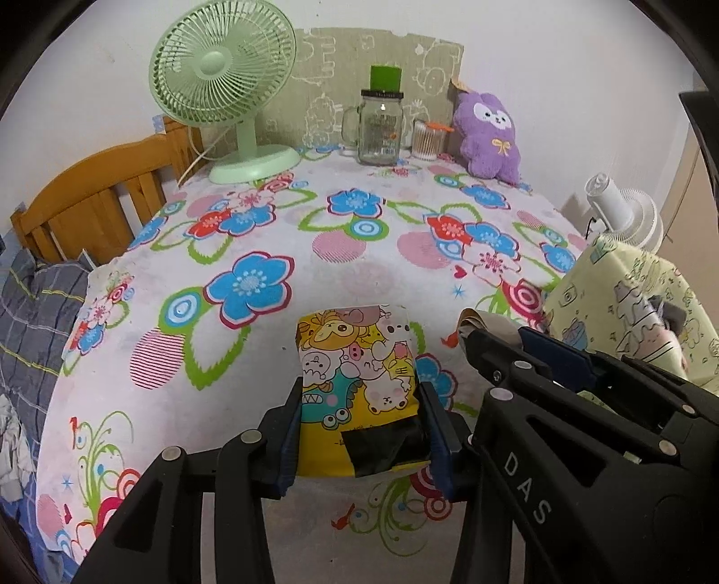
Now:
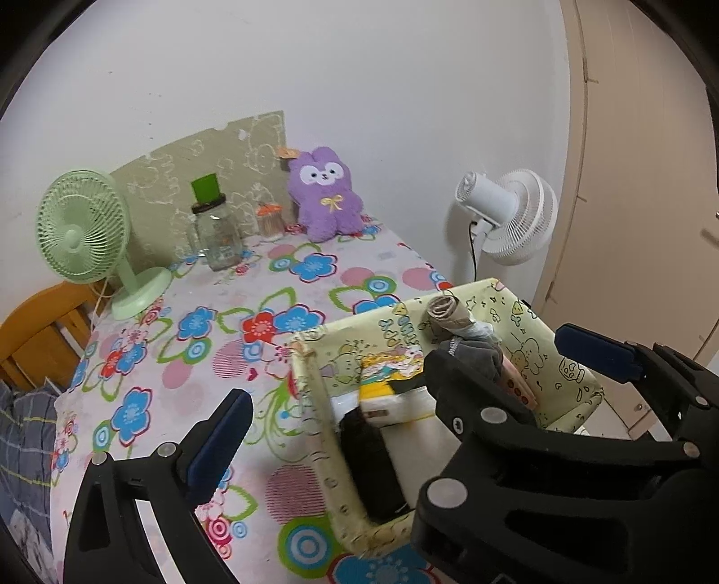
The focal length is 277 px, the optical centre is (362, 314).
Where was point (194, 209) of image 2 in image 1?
[366, 92]
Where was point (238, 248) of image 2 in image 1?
[396, 151]
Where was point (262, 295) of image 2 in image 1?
[439, 201]
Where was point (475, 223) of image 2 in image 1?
[595, 220]
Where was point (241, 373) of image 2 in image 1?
[444, 268]
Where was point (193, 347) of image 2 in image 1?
[360, 224]
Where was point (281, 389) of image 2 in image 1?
[499, 297]
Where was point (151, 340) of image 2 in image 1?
[282, 206]
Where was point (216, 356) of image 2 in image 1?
[401, 242]
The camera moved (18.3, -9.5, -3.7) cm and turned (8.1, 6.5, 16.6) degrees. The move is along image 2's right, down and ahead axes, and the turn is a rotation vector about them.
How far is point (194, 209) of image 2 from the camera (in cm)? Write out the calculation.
In image 1: (366, 92)
Lens distortion: too large to triangulate
Depth by eye ≈ 41.6 cm
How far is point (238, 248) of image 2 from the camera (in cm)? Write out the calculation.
In image 1: (396, 151)
Lens distortion: too large to triangulate
Depth by eye ≈ 50.0 cm
